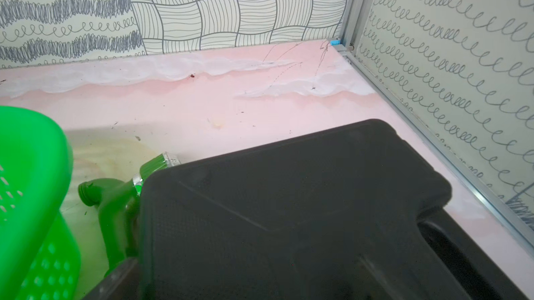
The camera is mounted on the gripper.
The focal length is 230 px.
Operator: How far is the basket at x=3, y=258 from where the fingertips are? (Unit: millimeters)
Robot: 84 mm
